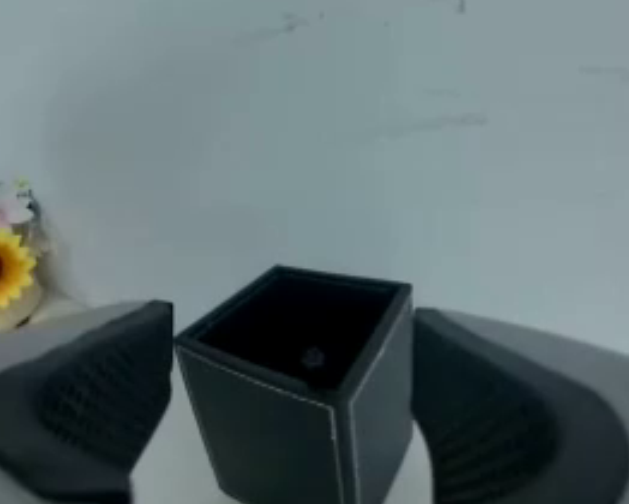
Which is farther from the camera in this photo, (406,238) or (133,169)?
(133,169)

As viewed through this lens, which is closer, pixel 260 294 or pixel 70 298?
pixel 260 294

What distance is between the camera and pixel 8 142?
1.312ft

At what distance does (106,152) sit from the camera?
303mm

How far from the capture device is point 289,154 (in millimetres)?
225

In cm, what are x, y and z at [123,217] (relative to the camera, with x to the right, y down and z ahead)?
(-18.1, -2.5, 32.4)

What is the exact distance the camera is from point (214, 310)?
0.193m

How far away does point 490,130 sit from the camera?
174 millimetres

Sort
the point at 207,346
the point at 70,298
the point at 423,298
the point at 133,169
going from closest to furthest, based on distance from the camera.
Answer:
the point at 207,346
the point at 423,298
the point at 133,169
the point at 70,298

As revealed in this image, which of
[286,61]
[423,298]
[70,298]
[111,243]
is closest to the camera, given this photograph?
[286,61]

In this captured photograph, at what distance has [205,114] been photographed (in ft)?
0.784

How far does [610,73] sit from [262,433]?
0.238 m

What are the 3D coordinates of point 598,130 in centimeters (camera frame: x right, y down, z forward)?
(14.7, -5.1, 15.4)

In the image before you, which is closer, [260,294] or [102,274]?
[260,294]

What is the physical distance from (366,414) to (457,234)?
0.109 metres

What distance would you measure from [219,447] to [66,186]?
326mm

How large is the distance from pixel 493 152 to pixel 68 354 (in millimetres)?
195

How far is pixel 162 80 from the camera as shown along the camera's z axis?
9.57 inches

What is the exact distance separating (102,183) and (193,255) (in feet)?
0.420

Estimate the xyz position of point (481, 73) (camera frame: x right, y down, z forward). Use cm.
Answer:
(8.9, -8.7, 16.3)

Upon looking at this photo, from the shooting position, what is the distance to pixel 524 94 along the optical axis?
16.0 centimetres

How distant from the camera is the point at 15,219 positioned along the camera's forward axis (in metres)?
0.341

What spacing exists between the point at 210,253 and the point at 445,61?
0.221 metres
